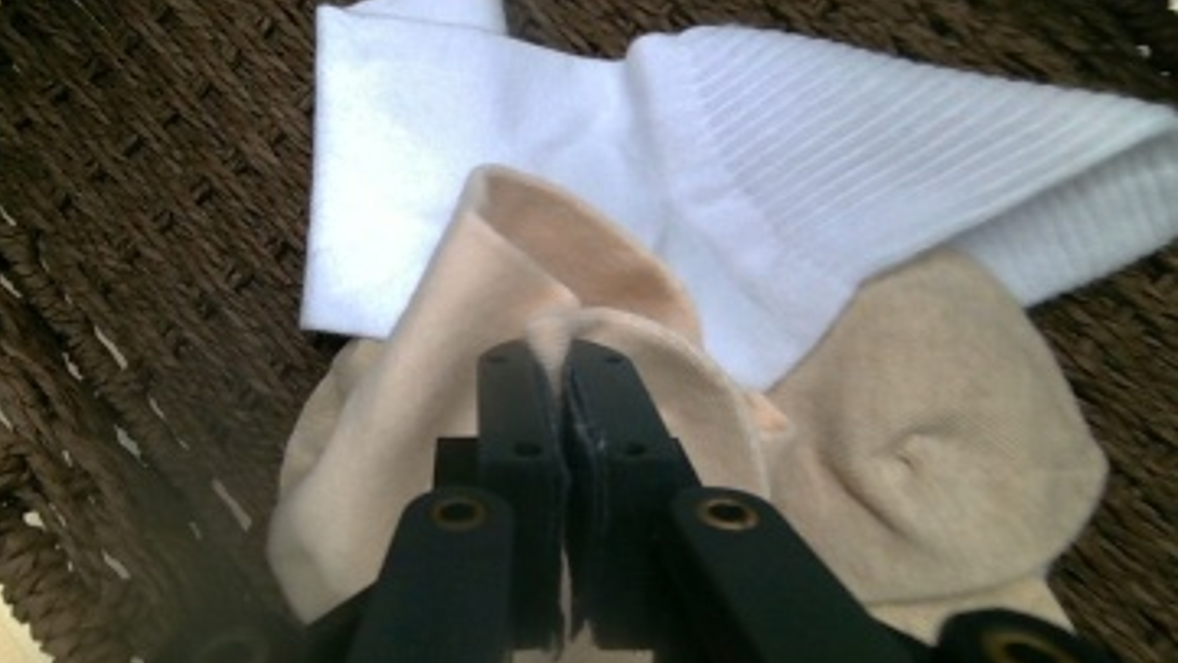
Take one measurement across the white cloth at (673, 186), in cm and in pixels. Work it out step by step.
Real size ≈ 18.6 cm
Edge pixels: (318, 140), (1152, 249)
Size in the image = sqrt((1152 - 318)^2 + (249 - 140)^2) = 841 px
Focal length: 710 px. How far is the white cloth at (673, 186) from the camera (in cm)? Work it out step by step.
Distance = focal length * real size / size in the image = 710 * 18.6 / 841 = 15.7 cm
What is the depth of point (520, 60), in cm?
17.1
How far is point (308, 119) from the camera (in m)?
0.19
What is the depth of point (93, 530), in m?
0.13
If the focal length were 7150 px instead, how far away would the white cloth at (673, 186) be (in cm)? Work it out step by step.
Distance = focal length * real size / size in the image = 7150 * 18.6 / 841 = 158.1 cm
